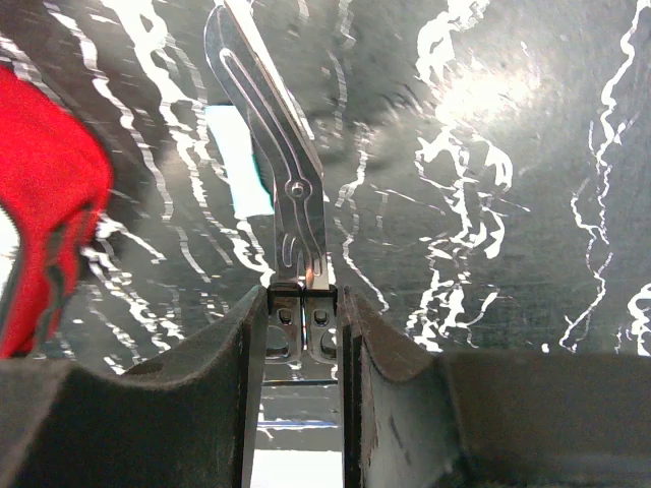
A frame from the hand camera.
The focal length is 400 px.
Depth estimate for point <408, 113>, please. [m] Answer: 0.219 metres
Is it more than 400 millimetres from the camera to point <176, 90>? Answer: No
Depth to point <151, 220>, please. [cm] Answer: 29.1 centimetres
